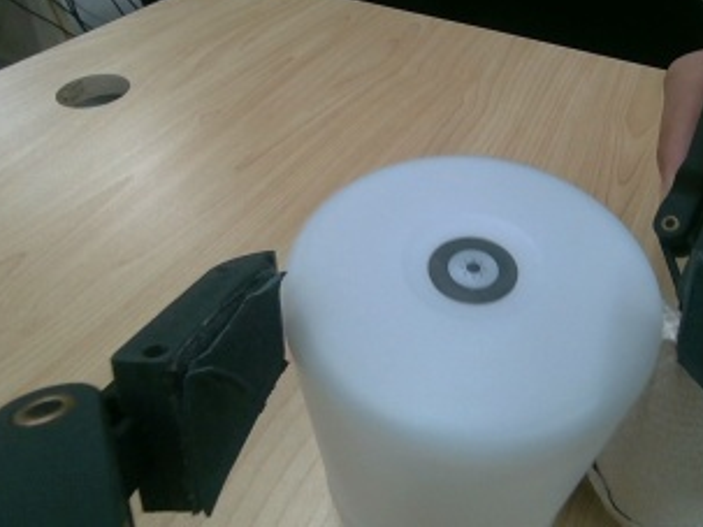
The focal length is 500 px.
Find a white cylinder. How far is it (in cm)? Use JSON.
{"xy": [472, 305], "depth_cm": 10.2}
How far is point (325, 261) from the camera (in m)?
0.095
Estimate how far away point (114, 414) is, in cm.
6.5
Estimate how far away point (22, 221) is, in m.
0.273
